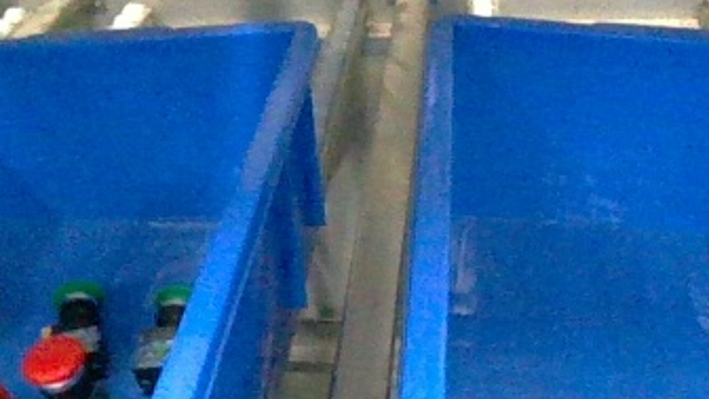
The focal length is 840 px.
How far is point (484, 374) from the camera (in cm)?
57.5
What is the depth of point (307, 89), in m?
0.564
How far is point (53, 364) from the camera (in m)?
0.519
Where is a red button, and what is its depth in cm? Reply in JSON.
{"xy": [53, 359], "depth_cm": 52.2}
